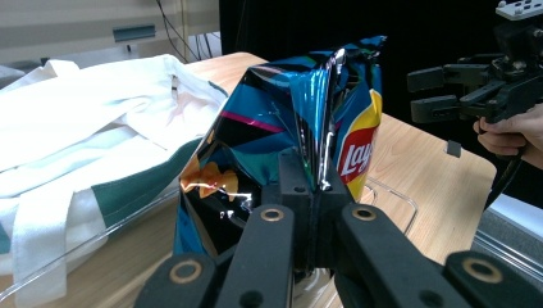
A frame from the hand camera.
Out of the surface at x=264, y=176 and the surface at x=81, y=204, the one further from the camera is the surface at x=81, y=204.
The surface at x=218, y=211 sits 135 millimeters from the camera.
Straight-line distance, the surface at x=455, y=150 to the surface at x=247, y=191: 455 millimeters.
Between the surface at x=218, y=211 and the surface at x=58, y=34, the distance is 1445 millimeters.
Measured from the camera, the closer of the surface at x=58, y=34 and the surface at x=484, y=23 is the surface at x=484, y=23.
